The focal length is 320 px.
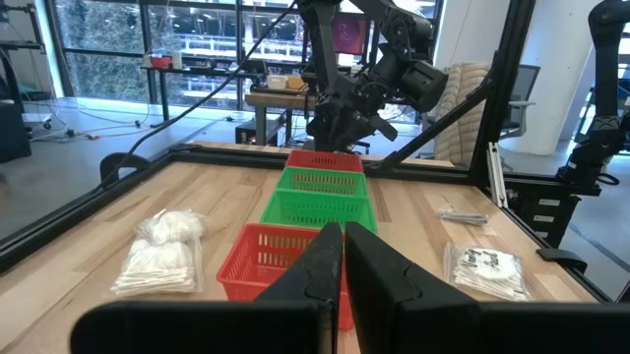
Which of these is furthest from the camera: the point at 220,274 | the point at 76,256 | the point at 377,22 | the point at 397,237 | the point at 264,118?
the point at 264,118

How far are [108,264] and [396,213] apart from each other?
45.2cm

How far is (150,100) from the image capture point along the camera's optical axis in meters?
4.25

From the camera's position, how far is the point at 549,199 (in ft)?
2.42

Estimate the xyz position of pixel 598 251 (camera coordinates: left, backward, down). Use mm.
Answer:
(-1926, -2154, 487)

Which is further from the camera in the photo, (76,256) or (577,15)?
(577,15)

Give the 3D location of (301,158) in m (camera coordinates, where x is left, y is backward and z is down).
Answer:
(0.032, -0.670, -0.045)

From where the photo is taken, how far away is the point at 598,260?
2048 millimetres

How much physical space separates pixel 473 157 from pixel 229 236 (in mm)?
576

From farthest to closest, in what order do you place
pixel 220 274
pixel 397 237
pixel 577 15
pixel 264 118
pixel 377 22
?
pixel 577 15
pixel 264 118
pixel 377 22
pixel 397 237
pixel 220 274

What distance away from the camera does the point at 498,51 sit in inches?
25.74

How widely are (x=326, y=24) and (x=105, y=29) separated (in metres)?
4.54

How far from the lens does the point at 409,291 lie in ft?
0.20

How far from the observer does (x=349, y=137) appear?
622 mm

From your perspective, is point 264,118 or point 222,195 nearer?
point 222,195

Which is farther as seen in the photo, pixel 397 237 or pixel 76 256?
pixel 397 237

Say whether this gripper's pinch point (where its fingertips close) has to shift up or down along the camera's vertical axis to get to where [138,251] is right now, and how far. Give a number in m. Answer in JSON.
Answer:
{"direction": "down", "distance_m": 0.065}

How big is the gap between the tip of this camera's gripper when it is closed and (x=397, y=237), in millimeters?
421

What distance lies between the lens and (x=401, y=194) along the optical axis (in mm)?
674

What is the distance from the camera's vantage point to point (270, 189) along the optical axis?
2.133 feet

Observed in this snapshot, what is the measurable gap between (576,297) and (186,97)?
4.56m

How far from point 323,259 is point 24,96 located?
511.9 centimetres

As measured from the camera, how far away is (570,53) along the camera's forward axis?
11.218 ft

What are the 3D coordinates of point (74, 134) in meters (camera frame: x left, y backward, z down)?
(2.711, -3.523, -0.513)

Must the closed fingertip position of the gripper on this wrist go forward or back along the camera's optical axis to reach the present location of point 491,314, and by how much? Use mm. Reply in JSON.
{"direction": "back", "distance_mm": 75}

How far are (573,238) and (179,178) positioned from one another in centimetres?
273.5

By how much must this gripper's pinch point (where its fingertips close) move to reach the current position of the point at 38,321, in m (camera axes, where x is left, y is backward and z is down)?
(0.284, -0.202, 0.120)
